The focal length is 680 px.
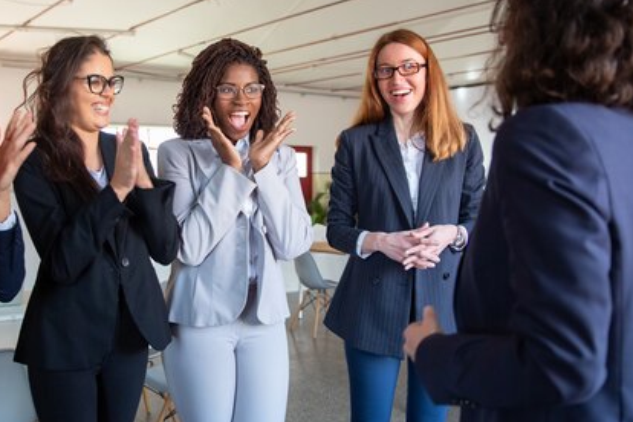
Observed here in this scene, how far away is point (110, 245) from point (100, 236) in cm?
11

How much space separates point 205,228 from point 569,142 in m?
1.23

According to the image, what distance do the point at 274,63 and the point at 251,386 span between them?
9625mm

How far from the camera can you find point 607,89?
956 millimetres

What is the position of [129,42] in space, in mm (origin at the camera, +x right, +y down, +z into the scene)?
(-2619, -2360, 9321)

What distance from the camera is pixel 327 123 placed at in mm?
14189

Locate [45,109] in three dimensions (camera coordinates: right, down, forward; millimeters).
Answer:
(-765, -287, 1864)

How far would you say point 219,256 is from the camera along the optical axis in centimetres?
200

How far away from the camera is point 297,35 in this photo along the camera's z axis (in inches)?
363

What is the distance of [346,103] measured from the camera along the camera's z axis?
14452 millimetres

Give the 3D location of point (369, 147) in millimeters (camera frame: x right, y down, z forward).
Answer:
(181, -220, 2365)

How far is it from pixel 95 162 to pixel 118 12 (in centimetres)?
667

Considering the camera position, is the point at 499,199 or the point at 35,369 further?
the point at 35,369

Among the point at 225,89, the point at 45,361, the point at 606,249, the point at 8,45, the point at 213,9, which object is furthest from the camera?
the point at 8,45

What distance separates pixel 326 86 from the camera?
13.6 m

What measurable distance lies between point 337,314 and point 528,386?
4.73 ft

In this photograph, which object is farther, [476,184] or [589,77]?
[476,184]

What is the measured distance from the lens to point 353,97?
14447 millimetres

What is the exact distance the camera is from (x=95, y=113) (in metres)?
1.88

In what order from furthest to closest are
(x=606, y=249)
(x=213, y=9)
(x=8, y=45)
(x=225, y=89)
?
(x=8, y=45) → (x=213, y=9) → (x=225, y=89) → (x=606, y=249)

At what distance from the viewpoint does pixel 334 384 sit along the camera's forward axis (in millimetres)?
4921

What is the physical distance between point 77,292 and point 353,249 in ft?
3.04

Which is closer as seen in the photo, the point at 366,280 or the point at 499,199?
the point at 499,199
